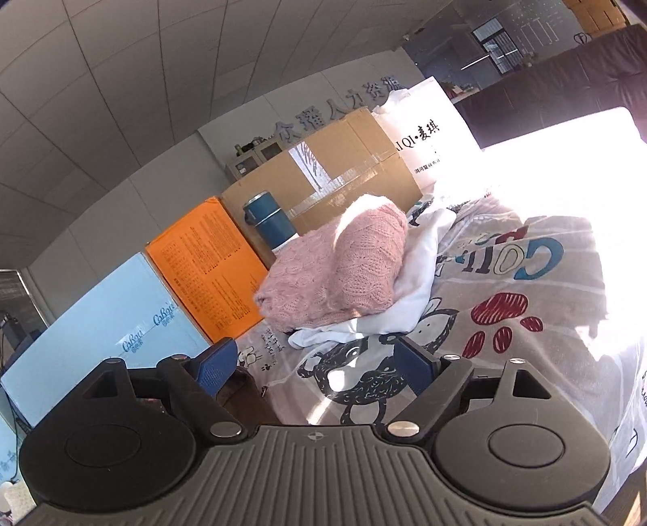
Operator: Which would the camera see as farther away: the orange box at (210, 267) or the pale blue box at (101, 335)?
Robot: I'd go with the orange box.
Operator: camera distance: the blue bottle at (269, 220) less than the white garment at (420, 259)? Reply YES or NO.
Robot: NO
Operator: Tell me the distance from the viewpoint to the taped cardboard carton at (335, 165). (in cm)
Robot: About 65.3 cm.
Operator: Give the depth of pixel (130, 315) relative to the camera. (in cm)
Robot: Roughly 51.2 cm from the viewpoint.
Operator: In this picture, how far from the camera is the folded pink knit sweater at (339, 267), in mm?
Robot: Its depth is about 304 mm.
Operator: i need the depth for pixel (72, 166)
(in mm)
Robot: It's roughly 2207 mm from the lens.
